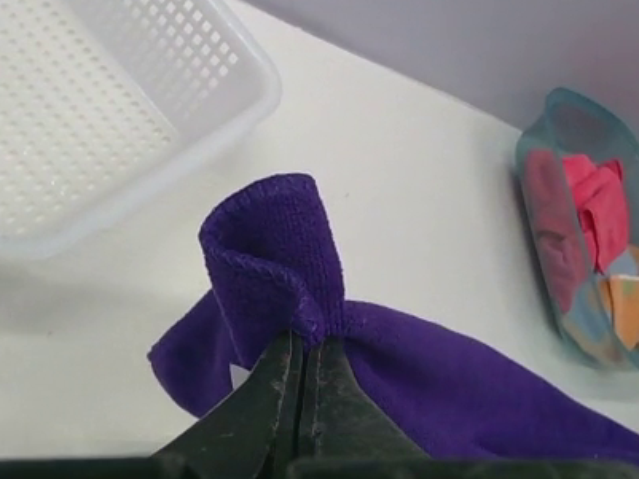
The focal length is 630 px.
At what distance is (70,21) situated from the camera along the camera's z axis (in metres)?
0.53

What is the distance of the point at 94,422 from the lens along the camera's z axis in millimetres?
404

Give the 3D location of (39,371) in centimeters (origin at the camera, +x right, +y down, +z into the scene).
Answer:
(-18.1, 8.5, 40.0)

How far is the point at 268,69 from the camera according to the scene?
481mm

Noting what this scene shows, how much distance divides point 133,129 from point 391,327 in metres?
0.42

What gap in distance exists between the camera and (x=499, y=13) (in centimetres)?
67.4

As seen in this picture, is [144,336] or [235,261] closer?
[235,261]

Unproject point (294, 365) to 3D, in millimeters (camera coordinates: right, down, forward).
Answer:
(-5, 24, 119)

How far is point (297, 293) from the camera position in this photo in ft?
0.46

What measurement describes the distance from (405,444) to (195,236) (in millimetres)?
440

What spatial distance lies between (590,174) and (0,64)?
0.63m

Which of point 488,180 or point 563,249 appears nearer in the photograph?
point 563,249

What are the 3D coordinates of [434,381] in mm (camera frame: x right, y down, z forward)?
(29, 36, 156)

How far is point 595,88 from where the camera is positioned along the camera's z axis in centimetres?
78.5

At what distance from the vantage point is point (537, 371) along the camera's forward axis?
65.8cm

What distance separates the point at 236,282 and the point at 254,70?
0.37 metres

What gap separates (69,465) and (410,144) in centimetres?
68.9

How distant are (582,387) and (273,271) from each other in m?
0.65

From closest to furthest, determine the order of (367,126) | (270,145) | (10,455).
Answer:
(10,455) → (270,145) → (367,126)

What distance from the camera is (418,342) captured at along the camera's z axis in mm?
152

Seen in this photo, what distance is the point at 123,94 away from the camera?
524 mm

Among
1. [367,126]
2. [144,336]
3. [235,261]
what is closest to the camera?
[235,261]

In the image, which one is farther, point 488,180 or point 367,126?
point 488,180
